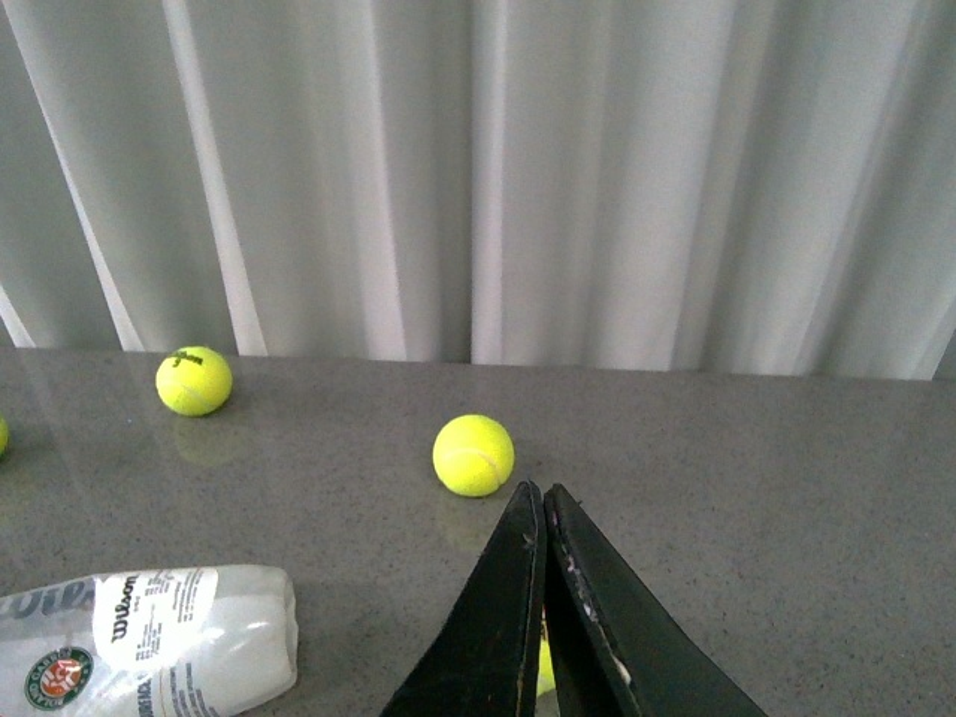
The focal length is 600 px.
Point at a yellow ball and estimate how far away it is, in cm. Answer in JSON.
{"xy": [194, 377], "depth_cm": 57.2}
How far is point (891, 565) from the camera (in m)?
0.45
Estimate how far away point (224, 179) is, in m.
0.58
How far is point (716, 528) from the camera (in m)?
0.48
